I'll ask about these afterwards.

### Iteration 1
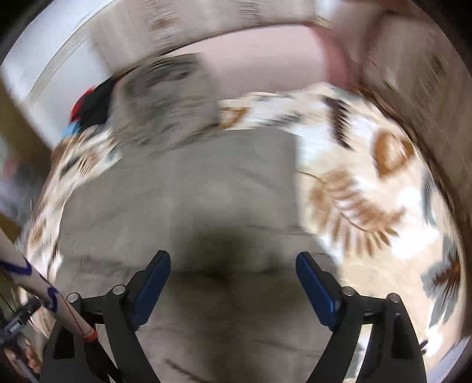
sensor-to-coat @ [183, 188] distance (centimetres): 25.9
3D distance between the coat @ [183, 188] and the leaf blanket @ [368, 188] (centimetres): 28.0

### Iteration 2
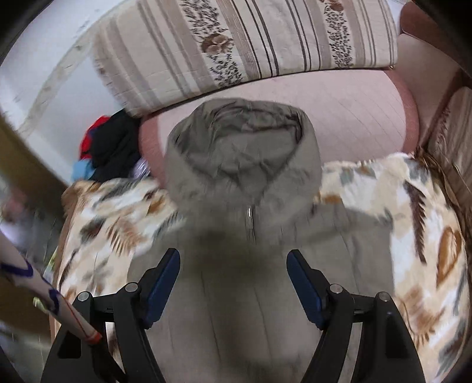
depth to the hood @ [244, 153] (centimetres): 30.6
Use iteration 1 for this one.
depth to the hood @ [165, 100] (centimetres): 32.6
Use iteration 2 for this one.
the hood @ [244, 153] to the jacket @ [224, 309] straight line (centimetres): 25.1
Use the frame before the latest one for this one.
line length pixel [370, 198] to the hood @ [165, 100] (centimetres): 42.4
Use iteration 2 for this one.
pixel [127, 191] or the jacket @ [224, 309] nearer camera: jacket @ [224, 309]
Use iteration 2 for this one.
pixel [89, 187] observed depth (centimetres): 53.4
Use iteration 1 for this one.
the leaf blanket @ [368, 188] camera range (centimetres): 21.6
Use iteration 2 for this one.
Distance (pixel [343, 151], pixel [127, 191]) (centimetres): 60.6
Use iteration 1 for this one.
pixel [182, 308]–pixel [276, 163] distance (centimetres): 21.4
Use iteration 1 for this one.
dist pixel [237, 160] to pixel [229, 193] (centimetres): 5.8
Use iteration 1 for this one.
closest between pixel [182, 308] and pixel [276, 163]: pixel [182, 308]
